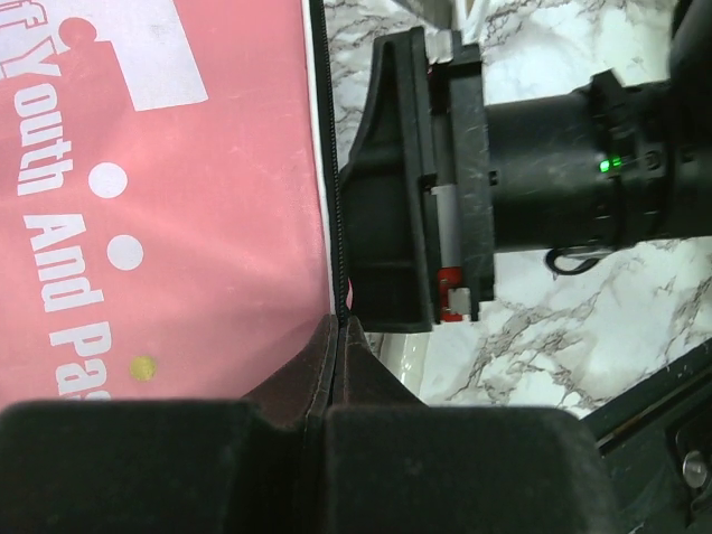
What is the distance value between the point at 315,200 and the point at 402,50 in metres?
0.06

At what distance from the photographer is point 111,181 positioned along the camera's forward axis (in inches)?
6.45

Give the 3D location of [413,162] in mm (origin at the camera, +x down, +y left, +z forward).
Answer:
(-33, -18, 140)

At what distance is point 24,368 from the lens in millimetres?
161

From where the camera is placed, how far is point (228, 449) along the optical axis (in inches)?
1.28

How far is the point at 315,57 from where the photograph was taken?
6.51 inches

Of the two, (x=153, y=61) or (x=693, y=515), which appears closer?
(x=153, y=61)

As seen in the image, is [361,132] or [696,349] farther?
[696,349]

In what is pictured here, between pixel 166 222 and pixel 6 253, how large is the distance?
0.06 metres

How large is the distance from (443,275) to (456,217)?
21 millimetres

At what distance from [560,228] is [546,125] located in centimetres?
3.5

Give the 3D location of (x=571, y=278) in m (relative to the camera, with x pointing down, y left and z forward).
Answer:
(0.009, -0.163, 0.329)

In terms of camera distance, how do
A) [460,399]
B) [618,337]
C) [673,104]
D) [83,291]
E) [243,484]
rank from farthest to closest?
1. [618,337]
2. [460,399]
3. [83,291]
4. [673,104]
5. [243,484]

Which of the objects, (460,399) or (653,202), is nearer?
(653,202)

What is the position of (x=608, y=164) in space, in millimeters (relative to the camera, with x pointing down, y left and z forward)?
(-33, -80, 138)

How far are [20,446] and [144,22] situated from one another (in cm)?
18.5

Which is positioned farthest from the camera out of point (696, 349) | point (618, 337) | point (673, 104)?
point (696, 349)

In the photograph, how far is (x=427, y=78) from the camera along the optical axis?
0.14 m

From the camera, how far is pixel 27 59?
0.17 meters

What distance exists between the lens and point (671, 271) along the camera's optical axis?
1.230ft

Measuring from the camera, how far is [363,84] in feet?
0.90

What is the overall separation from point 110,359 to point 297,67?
0.422 feet

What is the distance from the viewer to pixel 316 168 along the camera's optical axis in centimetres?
15.9
